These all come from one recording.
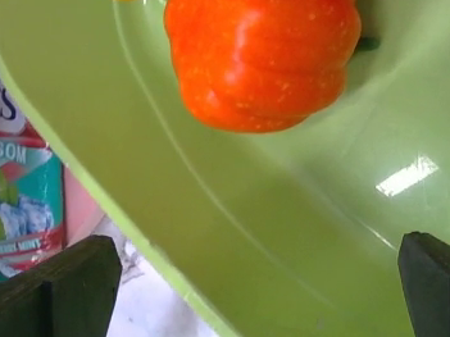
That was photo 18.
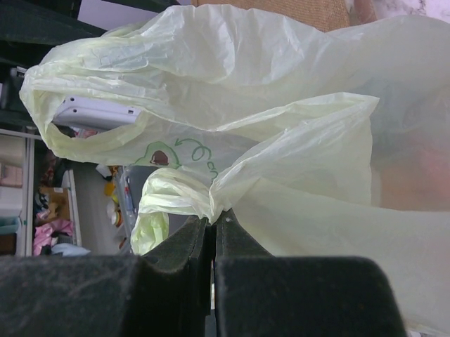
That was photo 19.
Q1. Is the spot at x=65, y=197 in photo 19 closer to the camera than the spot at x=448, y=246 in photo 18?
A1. no

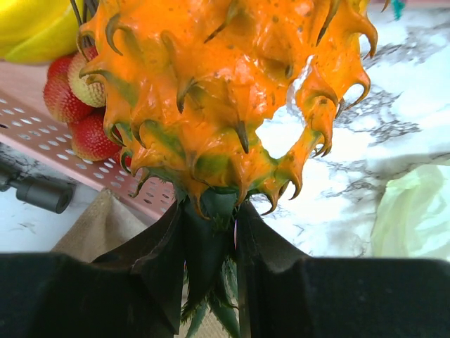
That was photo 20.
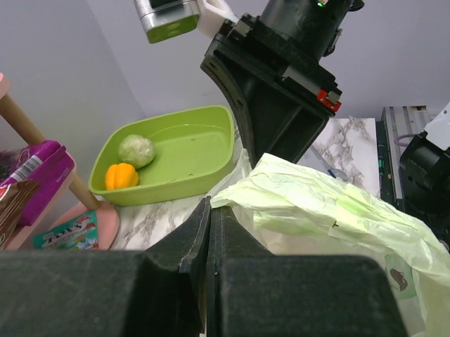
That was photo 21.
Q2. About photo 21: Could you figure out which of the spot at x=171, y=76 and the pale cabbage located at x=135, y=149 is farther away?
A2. the spot at x=171, y=76

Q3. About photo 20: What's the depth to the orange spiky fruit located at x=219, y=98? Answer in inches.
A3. 3.0 inches

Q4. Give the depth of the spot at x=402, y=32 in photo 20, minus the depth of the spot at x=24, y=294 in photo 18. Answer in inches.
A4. 8.1 inches

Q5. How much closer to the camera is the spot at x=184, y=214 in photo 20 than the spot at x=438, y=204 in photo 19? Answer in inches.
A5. 7.9 inches

